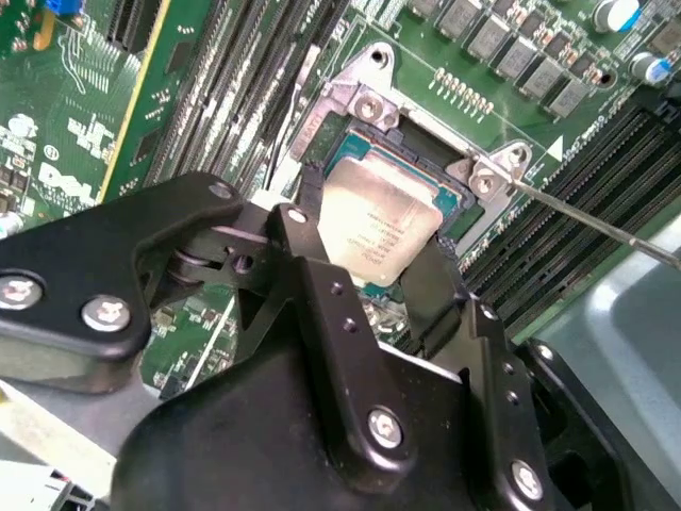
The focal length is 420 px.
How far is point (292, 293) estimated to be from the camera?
0.087m

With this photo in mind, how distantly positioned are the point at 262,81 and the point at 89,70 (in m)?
0.057

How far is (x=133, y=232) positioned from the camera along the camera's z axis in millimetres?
77

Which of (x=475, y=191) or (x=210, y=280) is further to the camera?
(x=475, y=191)

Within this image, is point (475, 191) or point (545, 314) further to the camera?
point (545, 314)

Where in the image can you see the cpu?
[378,224]

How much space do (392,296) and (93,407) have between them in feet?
0.411

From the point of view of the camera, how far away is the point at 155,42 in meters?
0.099

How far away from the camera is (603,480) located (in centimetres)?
8.4

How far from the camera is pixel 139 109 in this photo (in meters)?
0.111

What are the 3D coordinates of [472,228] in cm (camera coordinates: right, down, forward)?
(4.9, -0.9, 15.4)

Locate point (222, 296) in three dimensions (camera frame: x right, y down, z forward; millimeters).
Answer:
(-50, 18, 181)

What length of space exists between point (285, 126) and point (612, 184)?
112 millimetres

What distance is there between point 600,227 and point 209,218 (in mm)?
94

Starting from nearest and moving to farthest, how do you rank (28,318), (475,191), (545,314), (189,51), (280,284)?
(28,318) < (280,284) < (189,51) < (475,191) < (545,314)

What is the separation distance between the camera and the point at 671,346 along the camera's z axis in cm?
13.5

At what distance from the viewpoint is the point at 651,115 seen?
128 millimetres

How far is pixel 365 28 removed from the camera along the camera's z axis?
12.3 centimetres

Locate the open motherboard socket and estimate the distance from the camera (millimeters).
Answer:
(410, 149), 140 millimeters
